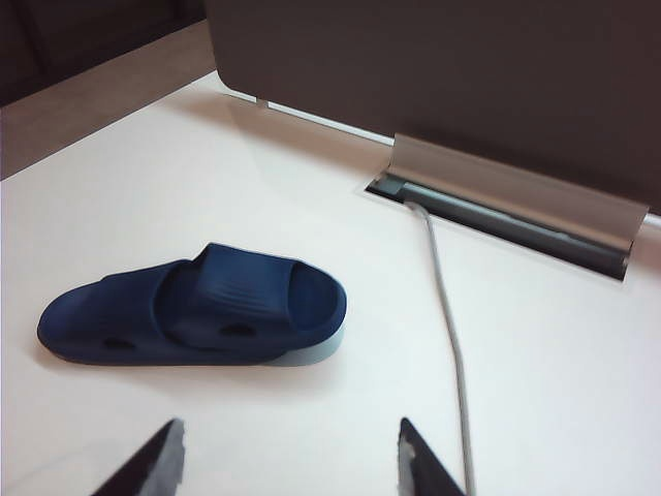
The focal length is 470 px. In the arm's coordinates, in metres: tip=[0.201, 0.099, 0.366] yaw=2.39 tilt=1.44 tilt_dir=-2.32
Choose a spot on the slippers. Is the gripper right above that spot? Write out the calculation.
Slippers: pixel (195, 309)
Where the gripper would land: below the image
Gap right in the image ≈ -0.134 m
Gap up in the image ≈ 0.254 m
Image right, in the arm's axes = (cos(yaw), sin(yaw)) = (cos(2.39), sin(2.39)) = (-0.731, 0.683)
Image up, in the arm's axes = (-sin(yaw), cos(yaw)) = (-0.683, -0.731)
Move = gap right × image right + gap up × image up = -0.134 × (-0.731, 0.683) + 0.254 × (-0.683, -0.731) = (-0.076, -0.277) m
Target = tip + move = (0.201, 0.099) + (-0.076, -0.277) = (0.125, -0.178) m
Length of the move = √((-0.076)² + (-0.277)²) = 0.287 m
Lined up (within 0.02 m)? 0.287 ≥ 0.02, so no
